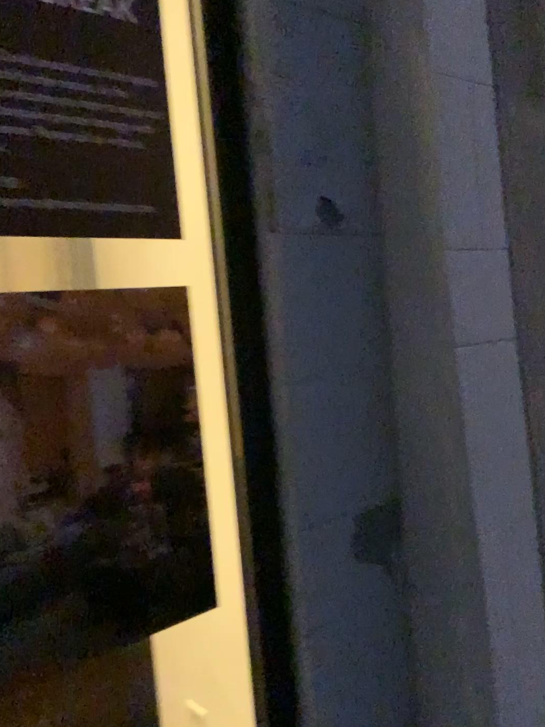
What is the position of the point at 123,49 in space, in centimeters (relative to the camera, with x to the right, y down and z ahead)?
(-25, -53, 141)

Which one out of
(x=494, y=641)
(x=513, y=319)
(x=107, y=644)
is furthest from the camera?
(x=513, y=319)

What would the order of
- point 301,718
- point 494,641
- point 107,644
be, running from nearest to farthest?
point 107,644
point 301,718
point 494,641

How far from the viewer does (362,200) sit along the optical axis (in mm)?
1749

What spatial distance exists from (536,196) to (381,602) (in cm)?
106

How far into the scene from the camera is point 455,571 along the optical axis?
1.74 m

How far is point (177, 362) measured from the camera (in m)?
1.49

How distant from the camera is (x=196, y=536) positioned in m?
1.58

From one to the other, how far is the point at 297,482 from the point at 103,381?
0.47 m

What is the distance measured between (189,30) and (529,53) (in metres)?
0.95

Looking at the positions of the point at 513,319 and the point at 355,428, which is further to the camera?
the point at 513,319

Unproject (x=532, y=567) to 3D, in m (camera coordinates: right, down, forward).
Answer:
(0.60, 0.47, 1.88)

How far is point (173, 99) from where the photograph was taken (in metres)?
1.55

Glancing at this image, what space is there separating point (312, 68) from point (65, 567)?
3.53 ft

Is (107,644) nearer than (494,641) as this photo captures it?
Yes

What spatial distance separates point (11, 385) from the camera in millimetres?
1248

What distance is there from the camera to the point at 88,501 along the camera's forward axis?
1.35 meters

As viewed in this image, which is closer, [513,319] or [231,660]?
[231,660]

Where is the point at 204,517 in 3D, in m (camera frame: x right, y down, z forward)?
(-0.14, 0.32, 1.69)

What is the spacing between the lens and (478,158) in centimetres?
184

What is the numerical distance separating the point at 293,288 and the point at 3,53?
2.18 feet

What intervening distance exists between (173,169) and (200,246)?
15 centimetres

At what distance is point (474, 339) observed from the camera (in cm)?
179
